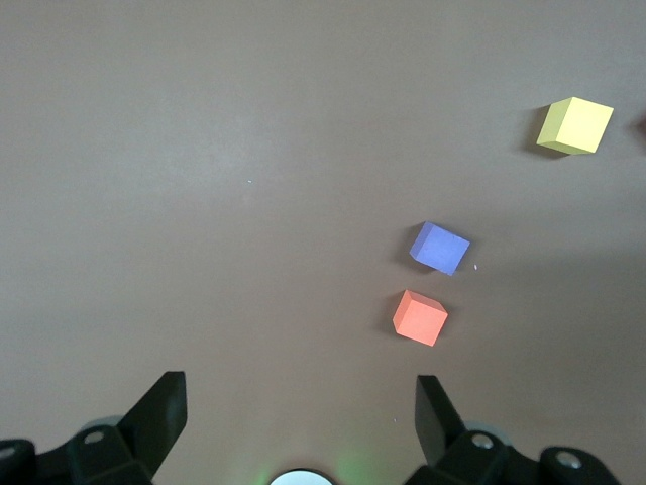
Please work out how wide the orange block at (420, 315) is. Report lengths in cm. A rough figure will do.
The orange block at (420, 315): about 7 cm.
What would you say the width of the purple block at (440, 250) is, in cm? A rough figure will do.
Around 7 cm, I'd say.
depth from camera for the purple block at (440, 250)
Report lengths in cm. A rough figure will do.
Depth: 59 cm.
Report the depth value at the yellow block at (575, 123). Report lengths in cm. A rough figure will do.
Its depth is about 55 cm.
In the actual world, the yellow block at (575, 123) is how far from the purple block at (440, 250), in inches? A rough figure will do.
10 in
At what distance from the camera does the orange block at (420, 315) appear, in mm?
614 mm from the camera.
